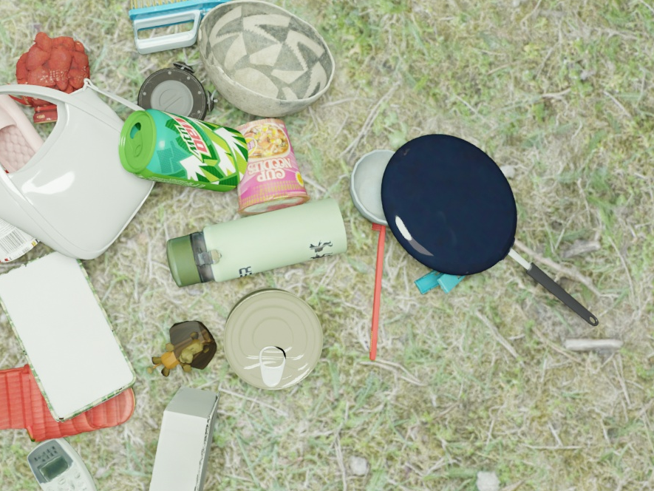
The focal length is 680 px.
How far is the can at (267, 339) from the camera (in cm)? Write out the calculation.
Endpoints: (273, 288), (273, 390)
Real size ~ 13.4 cm
Size in the image = 390 - 288 = 102 px
Depth = focal length * real size / size in the image = 680 * 13.4 / 102 = 89.3 cm
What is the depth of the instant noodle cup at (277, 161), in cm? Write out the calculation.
Endpoints: (271, 118), (271, 211)
Real size ~ 12.2 cm
Size in the image = 211 - 118 = 93 px
Depth = focal length * real size / size in the image = 680 * 12.2 / 93 = 89.2 cm
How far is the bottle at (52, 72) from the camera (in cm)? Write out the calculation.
Endpoints: (85, 51), (33, 121)
Real size ~ 11.2 cm
Size in the image = sqrt((85 - 33)**2 + (121 - 51)**2) = 87 px
Depth = focal length * real size / size in the image = 680 * 11.2 / 87 = 87.5 cm
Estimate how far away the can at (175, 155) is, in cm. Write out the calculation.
Endpoints: (119, 137), (247, 166)
Real size ~ 16.0 cm
Size in the image = sqrt((247 - 119)**2 + (166 - 137)**2) = 131 px
Depth = focal length * real size / size in the image = 680 * 16.0 / 131 = 83.1 cm
